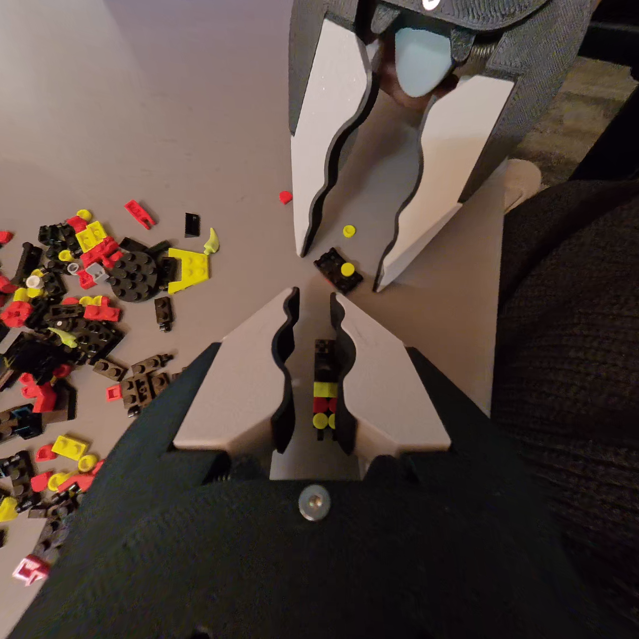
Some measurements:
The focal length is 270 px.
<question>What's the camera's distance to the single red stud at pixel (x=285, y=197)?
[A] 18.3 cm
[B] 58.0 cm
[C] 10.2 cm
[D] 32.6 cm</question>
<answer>A</answer>
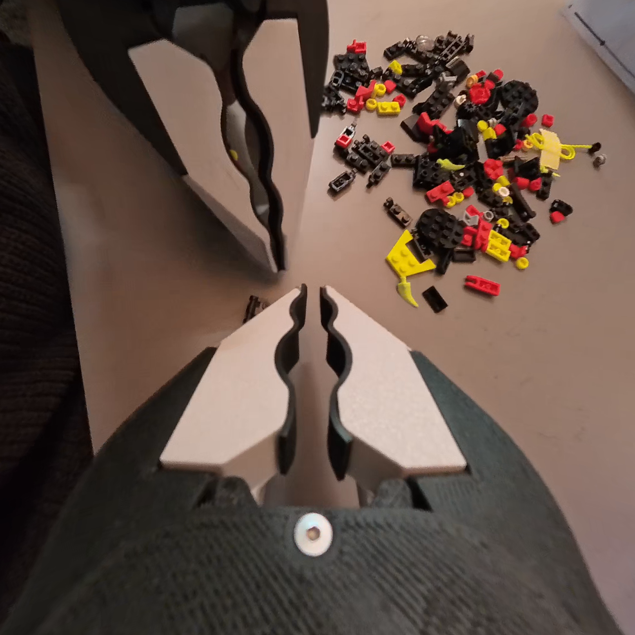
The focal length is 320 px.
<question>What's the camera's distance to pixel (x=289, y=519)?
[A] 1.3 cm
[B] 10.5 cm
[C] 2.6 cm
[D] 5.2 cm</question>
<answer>D</answer>
